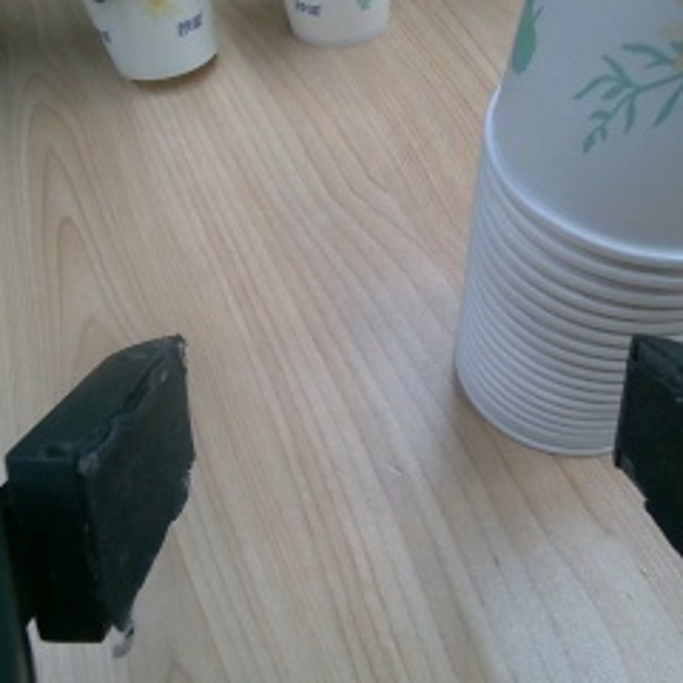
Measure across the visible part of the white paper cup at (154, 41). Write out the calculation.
Physical size ≈ 5.2 cm
Edges: (103, 41), (214, 41)
Size in the image = 214 − 103 = 111 px
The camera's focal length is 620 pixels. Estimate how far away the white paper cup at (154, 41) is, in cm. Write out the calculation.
Distance from the camera = focal length × physical size / size in the image = 620 × 5.2 / 111 = 29.0 cm
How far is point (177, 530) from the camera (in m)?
0.189
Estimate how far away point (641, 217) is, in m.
0.110
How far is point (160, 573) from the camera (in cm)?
18.2
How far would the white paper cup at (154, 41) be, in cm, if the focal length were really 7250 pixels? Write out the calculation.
Distance from the camera = focal length × physical size / size in the image = 7250 × 5.2 / 111 = 339.6 cm
